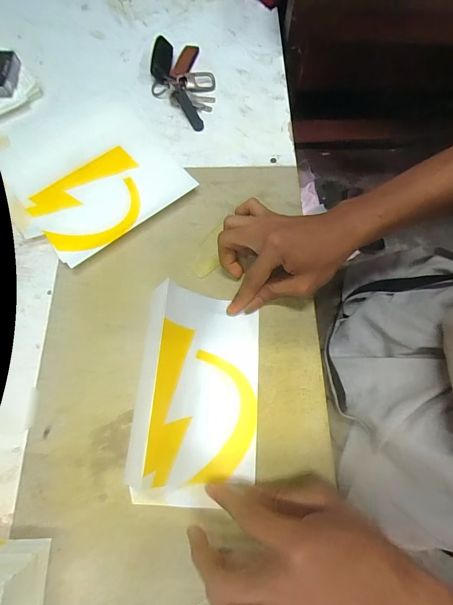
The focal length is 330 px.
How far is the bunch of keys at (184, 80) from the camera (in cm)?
46.0
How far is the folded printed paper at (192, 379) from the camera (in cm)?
29.9
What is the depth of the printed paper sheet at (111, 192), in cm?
38.2
